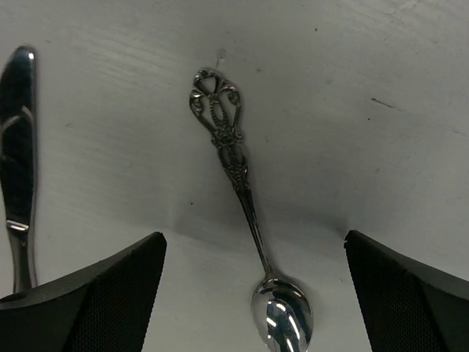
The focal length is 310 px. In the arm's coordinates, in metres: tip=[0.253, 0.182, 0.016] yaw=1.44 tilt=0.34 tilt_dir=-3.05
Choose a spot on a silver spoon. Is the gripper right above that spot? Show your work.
Silver spoon: pixel (246, 207)
Spot straight below the gripper: (256, 230)
Error right in the picture ≈ -0.005 m
Error up in the picture ≈ 0.013 m
Picture right, in the arm's axes = (cos(yaw), sin(yaw)) = (cos(1.44), sin(1.44)) = (0.130, 0.991)
Picture up, in the arm's axes = (-sin(yaw), cos(yaw)) = (-0.991, 0.130)
Move = error right × picture right + error up × picture up = -0.005 × (0.130, 0.991) + 0.013 × (-0.991, 0.130) = (-0.014, -0.003) m
Target = tip + move = (0.253, 0.182) + (-0.014, -0.003) = (0.239, 0.179) m
Distance to move = √((-0.014)² + (-0.003)²) = 0.014 m
Lined up (within 0.02 m)? 0.014 < 0.02, so yes
